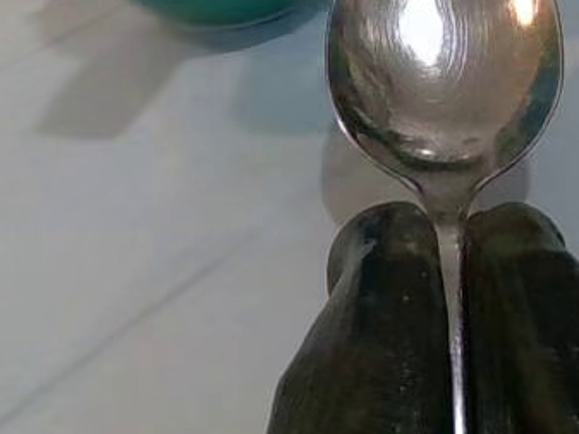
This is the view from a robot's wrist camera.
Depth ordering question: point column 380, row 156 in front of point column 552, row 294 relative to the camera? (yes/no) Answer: No.
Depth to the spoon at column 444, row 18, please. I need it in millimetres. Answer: 110 millimetres.
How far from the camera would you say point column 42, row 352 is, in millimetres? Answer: 125 millimetres.
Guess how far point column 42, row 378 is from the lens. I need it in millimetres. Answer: 122 millimetres.
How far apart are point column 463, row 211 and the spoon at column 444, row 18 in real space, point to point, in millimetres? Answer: 32 millimetres.
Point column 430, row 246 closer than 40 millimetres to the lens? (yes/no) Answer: No.
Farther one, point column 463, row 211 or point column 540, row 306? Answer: Point column 463, row 211.
